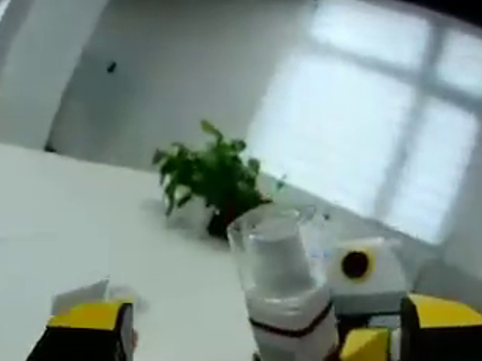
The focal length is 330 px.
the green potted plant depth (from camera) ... 1.050 meters
